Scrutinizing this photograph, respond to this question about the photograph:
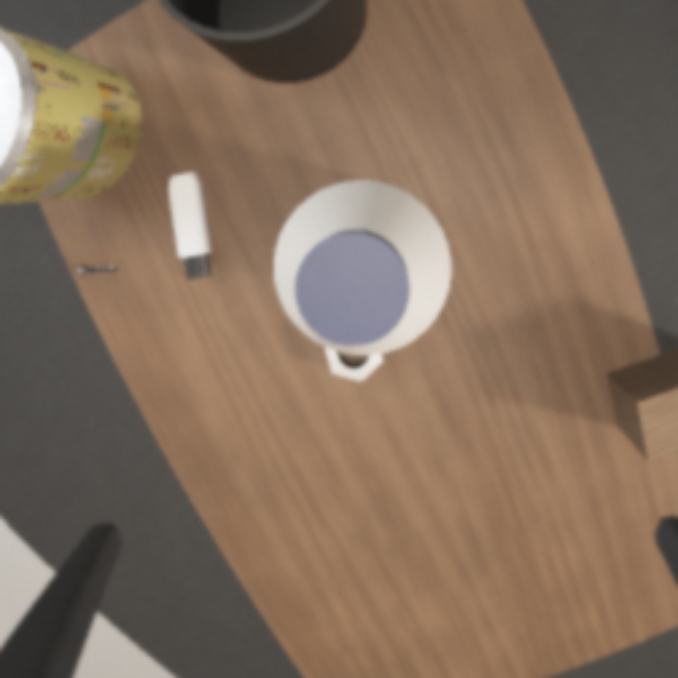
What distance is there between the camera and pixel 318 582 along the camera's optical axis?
0.35 meters

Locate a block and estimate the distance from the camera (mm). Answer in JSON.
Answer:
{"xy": [676, 399], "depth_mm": 255}

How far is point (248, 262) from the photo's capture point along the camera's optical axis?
12.13 inches

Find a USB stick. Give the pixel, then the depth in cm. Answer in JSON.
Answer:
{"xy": [189, 224], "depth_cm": 29.7}

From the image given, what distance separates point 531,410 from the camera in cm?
31.2

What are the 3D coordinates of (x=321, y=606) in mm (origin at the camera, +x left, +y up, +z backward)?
(11, -165, -353)

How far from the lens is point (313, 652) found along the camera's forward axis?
36.3cm

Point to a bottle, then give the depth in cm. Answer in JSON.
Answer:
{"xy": [361, 267], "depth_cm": 15.6}

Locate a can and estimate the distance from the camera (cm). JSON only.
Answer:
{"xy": [14, 122], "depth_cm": 19.2}

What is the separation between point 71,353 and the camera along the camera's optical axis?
1.082 ft

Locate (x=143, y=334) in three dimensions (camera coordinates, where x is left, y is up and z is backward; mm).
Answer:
(106, 3, -323)

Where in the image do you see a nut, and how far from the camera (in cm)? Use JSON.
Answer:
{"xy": [351, 367], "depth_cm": 30.5}

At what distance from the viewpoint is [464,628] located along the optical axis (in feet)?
1.14

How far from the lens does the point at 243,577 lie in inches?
13.92

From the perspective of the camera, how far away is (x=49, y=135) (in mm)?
210
